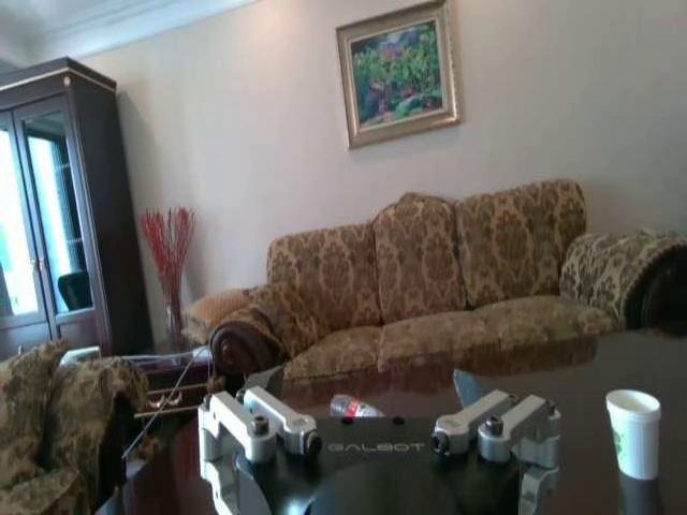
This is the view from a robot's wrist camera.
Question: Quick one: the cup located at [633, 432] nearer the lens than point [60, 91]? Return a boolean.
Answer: true

